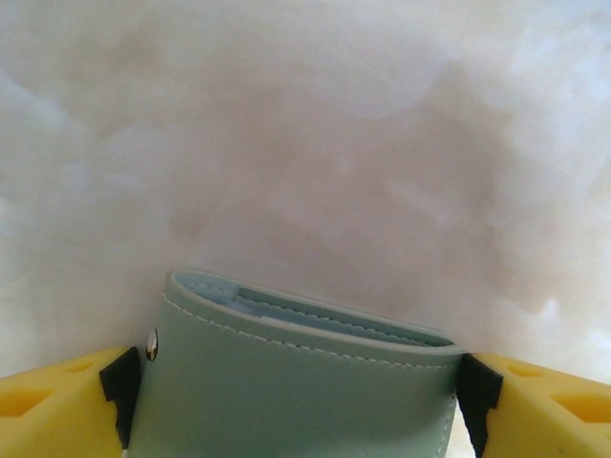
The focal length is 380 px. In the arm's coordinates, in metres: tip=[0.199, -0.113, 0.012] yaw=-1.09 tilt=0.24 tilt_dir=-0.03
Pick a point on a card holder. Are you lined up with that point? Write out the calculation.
Card holder: pixel (296, 382)
Where the gripper would land: (302, 369)
Gap right in the image: about -0.004 m
Gap up in the image: about 0.010 m (measured in the arm's xy plane; from this camera angle, the point appears below the landing spot)
Image right, in the arm's axes = (cos(yaw), sin(yaw)) = (cos(-1.09), sin(-1.09)) = (0.462, -0.887)
Image up, in the arm's axes = (-sin(yaw), cos(yaw)) = (0.887, 0.462)
Move = gap right * image right + gap up * image up = -0.004 * (0.462, -0.887) + 0.010 * (0.887, 0.462) = (0.007, 0.008) m
Goal = tip + move = (0.199, -0.113) + (0.007, 0.008) = (0.206, -0.105) m
Length of the move = sqrt(0.007^2 + 0.008^2) = 0.011 m
Lined up (within 0.02 m)? 0.011 < 0.02, so yes
